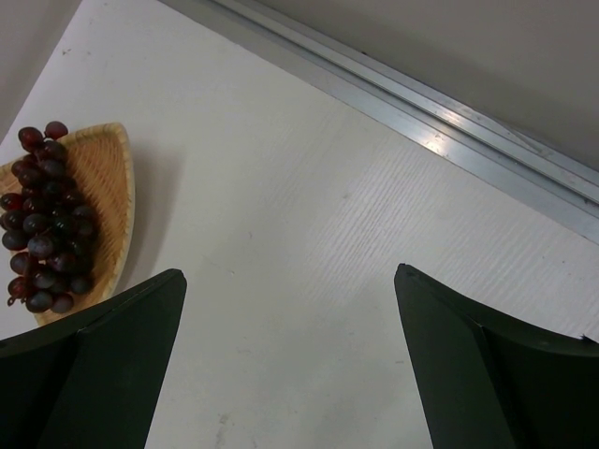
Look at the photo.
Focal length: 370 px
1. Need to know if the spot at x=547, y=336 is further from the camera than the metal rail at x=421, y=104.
no
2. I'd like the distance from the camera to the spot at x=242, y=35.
14.9 inches
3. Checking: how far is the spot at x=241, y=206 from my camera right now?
13.1 inches
